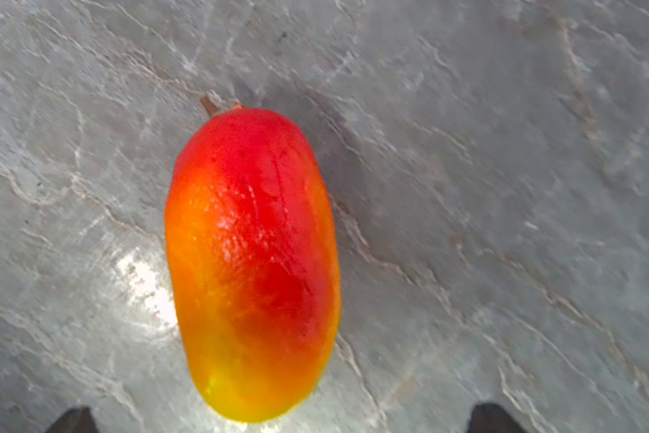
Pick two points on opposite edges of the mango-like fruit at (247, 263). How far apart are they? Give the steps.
True size ≈ 4.3 cm
Edges: (170, 273), (336, 253)
Size in pixels = sqrt((336 - 170)^2 + (273 - 253)^2) = 167 px
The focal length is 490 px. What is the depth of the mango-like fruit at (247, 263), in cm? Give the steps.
Distance = focal length * true size / size in pixels = 490 * 4.3 / 167 = 12.6 cm
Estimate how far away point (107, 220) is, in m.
0.164
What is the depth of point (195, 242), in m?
0.121
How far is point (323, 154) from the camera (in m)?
0.159
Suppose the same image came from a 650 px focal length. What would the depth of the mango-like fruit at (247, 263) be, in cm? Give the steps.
Distance = focal length * true size / size in pixels = 650 * 4.3 / 167 = 16.7 cm
